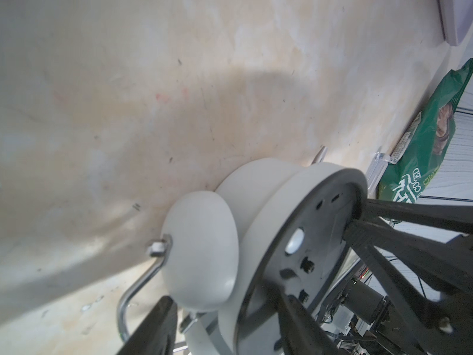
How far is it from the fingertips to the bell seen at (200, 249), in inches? About 1.4 in
